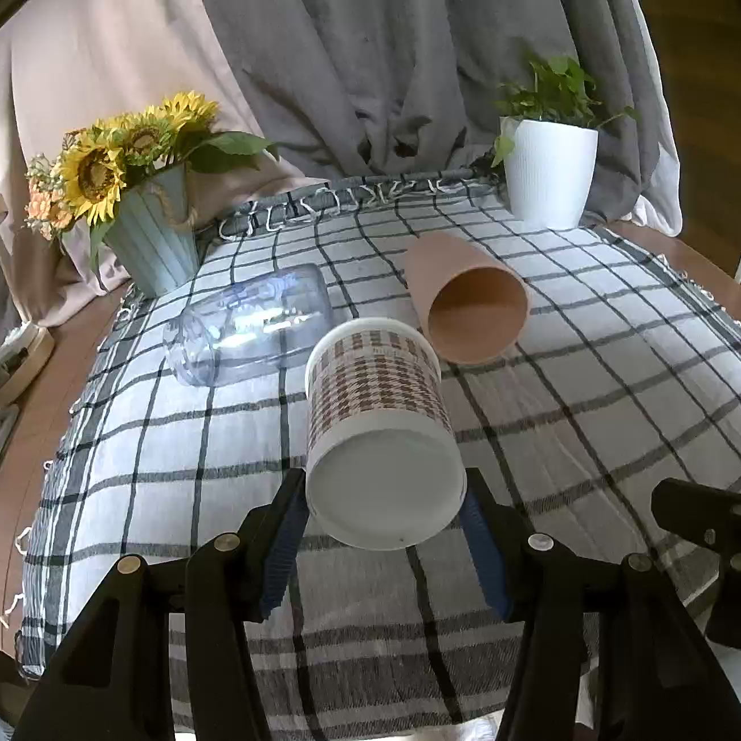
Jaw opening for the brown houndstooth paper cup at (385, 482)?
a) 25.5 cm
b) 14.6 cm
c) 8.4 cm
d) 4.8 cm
d) 4.8 cm
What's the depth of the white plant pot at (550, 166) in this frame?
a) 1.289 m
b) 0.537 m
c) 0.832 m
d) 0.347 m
d) 0.347 m
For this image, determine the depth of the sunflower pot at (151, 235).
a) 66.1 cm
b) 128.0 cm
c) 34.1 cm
c) 34.1 cm
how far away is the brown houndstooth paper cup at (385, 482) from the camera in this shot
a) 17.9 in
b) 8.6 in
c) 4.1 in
c) 4.1 in
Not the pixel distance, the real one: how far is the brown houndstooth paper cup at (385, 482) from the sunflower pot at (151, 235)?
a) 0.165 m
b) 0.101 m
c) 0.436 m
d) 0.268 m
c) 0.436 m
